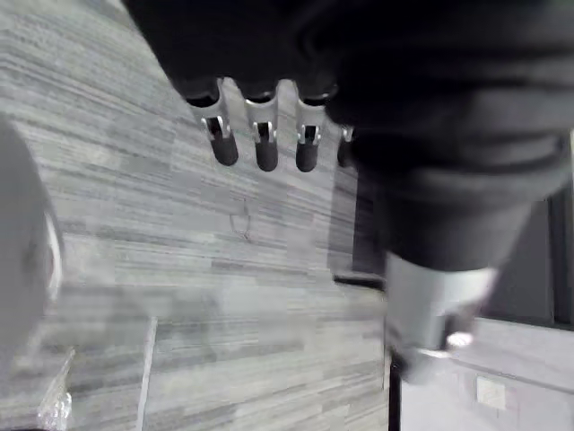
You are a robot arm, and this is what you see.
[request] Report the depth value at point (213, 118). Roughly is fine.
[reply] 6 inches
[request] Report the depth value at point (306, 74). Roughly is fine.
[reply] 4 inches
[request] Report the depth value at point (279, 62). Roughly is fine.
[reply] 3 inches
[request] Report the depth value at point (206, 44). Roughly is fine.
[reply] 3 inches
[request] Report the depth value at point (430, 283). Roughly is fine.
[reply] 4 inches
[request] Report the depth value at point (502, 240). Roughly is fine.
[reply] 4 inches
